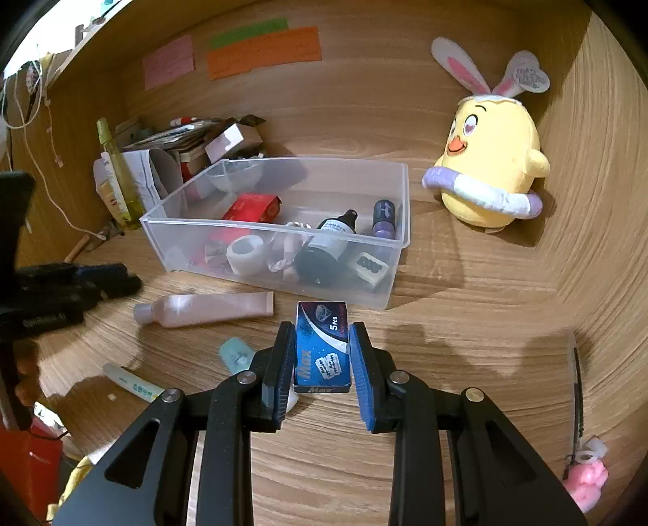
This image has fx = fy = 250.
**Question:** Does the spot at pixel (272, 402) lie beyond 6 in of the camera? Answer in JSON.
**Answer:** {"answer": false}

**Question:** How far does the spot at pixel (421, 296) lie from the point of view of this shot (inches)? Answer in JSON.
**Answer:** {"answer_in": 8.4}

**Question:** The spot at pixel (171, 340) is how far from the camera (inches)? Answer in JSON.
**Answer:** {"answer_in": 7.6}

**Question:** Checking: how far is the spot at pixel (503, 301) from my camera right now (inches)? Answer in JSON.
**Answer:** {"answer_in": 7.7}

